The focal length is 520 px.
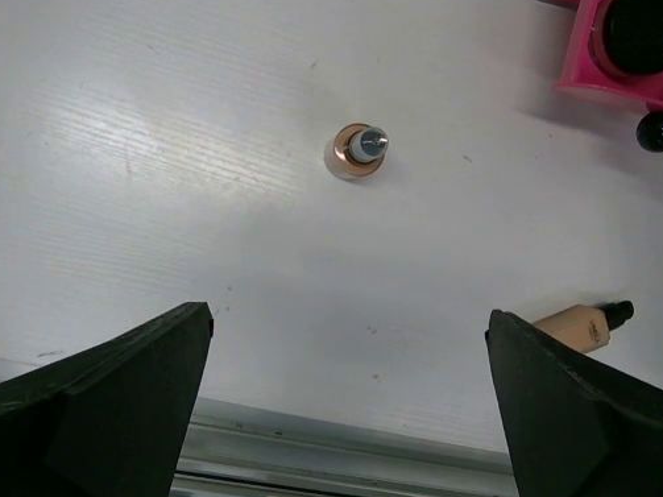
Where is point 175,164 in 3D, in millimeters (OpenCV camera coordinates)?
(-114, -62, 391)

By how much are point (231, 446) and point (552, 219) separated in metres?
0.330

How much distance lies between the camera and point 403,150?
413mm

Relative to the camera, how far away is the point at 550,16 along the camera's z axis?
0.420 metres

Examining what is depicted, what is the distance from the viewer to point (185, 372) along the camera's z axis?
13.4 cm

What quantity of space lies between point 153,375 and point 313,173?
30.4 cm

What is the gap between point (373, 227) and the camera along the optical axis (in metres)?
0.415

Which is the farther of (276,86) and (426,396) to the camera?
(426,396)

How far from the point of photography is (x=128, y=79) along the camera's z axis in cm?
38.2

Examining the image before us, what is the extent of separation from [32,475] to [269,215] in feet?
1.096

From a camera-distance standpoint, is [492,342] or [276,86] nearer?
[492,342]

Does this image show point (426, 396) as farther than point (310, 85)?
Yes

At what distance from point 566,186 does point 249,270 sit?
0.905 feet

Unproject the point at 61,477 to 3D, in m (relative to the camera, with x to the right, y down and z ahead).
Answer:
(-0.041, 0.035, 0.081)

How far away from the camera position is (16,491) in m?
0.071

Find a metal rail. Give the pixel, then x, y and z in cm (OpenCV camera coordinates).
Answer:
[381, 447], at (4.3, 17.0, 43.5)

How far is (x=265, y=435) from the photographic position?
42.3 cm

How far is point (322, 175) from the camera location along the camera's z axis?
406 millimetres
